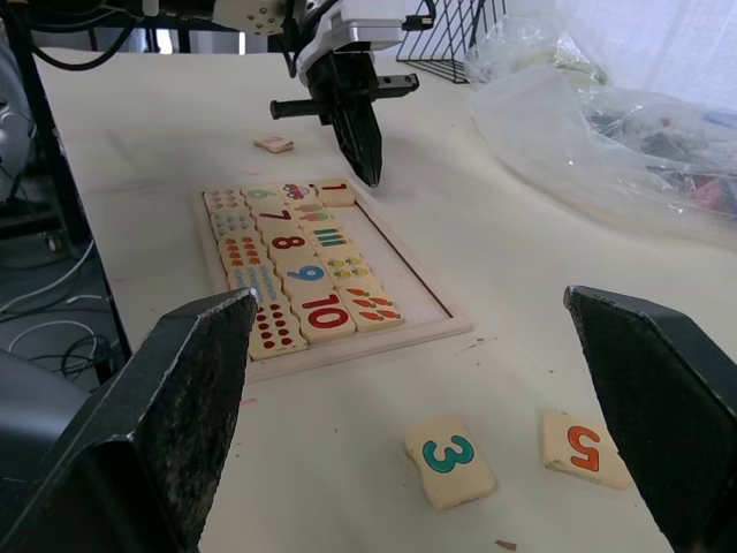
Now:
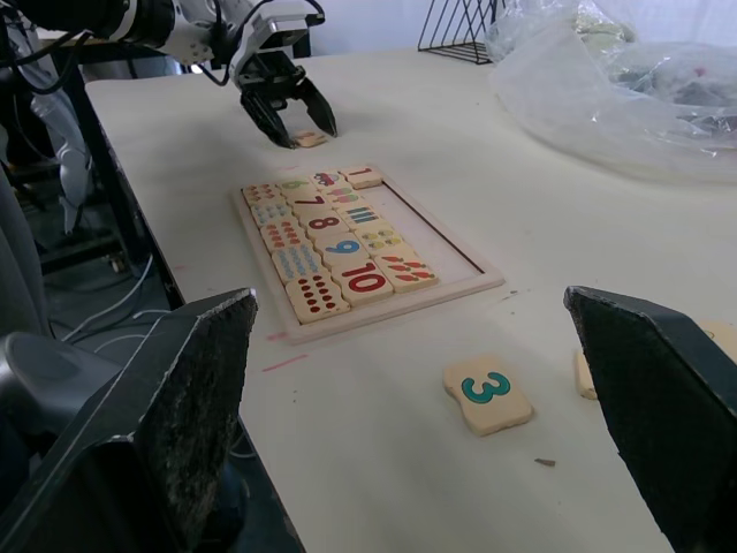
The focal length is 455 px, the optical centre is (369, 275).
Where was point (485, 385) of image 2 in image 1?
[447, 450]
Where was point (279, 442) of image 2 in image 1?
[217, 508]
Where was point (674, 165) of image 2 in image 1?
[639, 216]
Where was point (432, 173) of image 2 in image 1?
[404, 197]
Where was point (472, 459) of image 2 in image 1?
[430, 538]
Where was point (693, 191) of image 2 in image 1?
[656, 245]
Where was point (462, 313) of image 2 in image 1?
[427, 361]
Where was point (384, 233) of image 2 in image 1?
[351, 261]
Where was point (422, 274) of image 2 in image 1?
[387, 313]
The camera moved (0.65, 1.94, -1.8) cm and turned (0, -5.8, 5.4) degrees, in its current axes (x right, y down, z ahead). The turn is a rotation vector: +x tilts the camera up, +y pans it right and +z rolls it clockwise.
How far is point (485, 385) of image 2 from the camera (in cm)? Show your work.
Match in image 1: (447, 450)
Lens distortion: small
With the camera's turn undone = (447, 450) rotated by (0, 5.8, -5.4) degrees = (512, 444)
Shift in y = 444 - 385 = 59 px
Pixels from centre = 444 - 275 = 169 px
Depth = (focal length * move down - pixels from centre * move ahead) / shift = (455 * 1.94 - 169 * (-1.8)) / 59 = (882.7 - (-304.2)) / 59 = 1186.9 / 59 = 20.1 cm
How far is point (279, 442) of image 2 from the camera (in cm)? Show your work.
Match in image 1: (217, 508)
Lens distortion: small
With the camera's turn undone = (217, 508) rotated by (0, 5.8, -5.4) degrees = (288, 513)
Shift in y = 513 - 442 = 71 px
Pixels from centre = 513 - 275 = 238 px
Depth = (focal length * move down - pixels from centre * move ahead) / shift = (455 * 1.94 - 238 * (-1.8)) / 71 = (882.7 - (-428.4)) / 71 = 1311.1 / 71 = 18.5 cm
